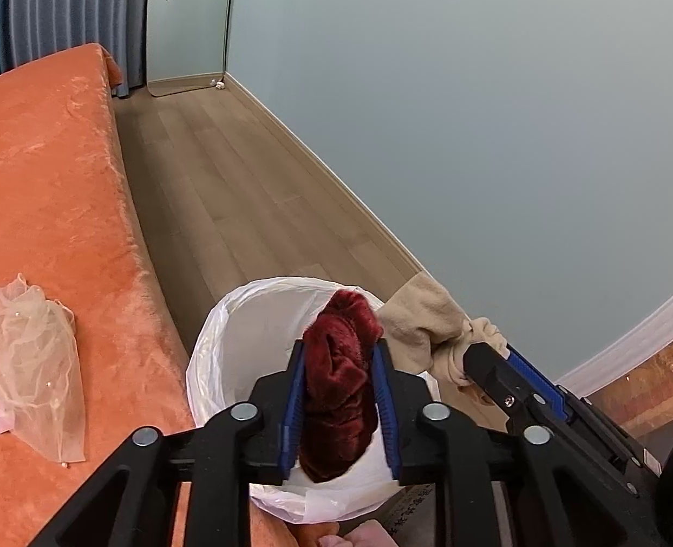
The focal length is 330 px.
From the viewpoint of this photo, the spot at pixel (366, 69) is 94 centimeters away.
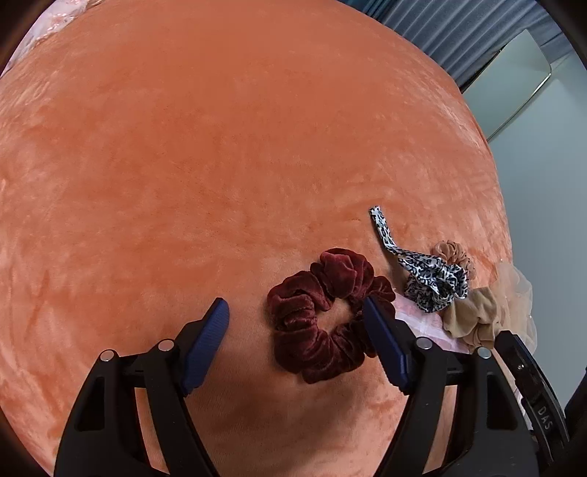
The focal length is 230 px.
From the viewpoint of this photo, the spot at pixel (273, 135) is 17 centimeters away.
